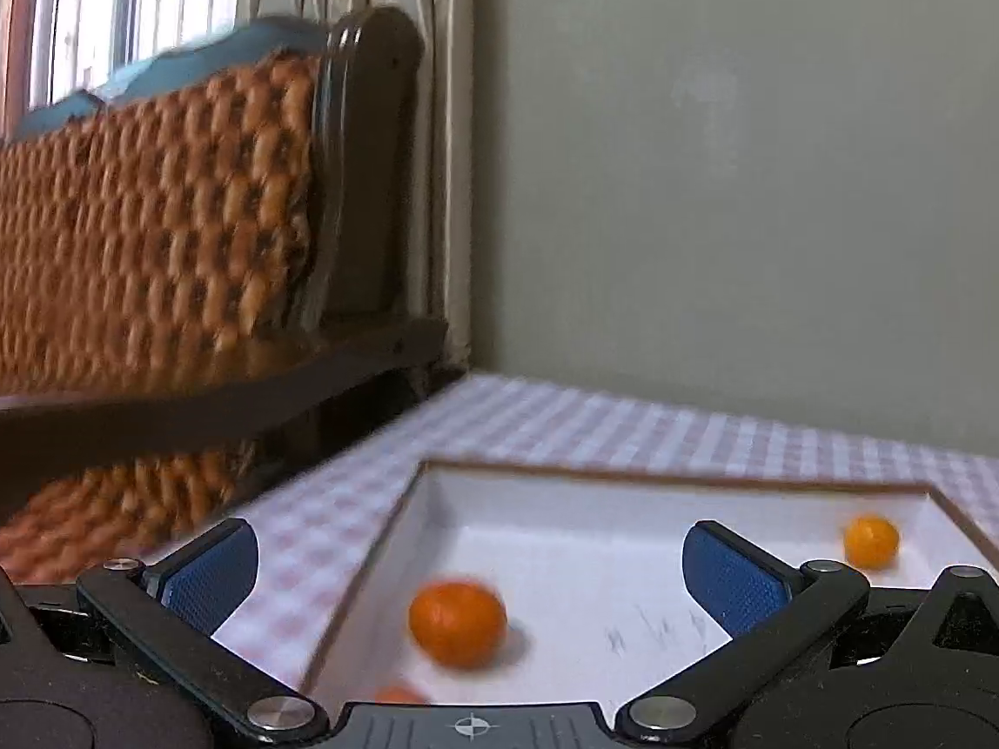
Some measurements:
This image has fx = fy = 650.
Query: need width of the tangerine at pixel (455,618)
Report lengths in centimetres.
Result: 4.1 cm
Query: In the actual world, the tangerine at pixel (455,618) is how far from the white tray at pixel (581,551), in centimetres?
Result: 12.5 cm
